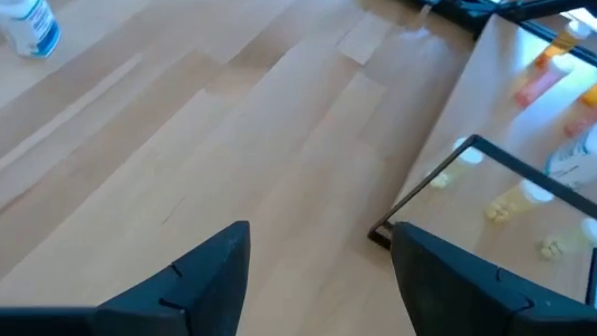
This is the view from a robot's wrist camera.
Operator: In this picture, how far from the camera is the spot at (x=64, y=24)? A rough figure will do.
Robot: The spot at (x=64, y=24) sits 17 inches from the camera.
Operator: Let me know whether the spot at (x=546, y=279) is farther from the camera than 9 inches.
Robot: Yep.
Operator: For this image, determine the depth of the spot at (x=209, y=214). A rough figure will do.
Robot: The spot at (x=209, y=214) appears at a camera distance of 14 inches.
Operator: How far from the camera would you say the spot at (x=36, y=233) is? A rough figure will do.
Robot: Along the camera's viewing axis, the spot at (x=36, y=233) is 12 inches out.
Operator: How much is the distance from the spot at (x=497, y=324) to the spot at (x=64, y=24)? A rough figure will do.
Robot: The spot at (x=497, y=324) and the spot at (x=64, y=24) are 21 inches apart.
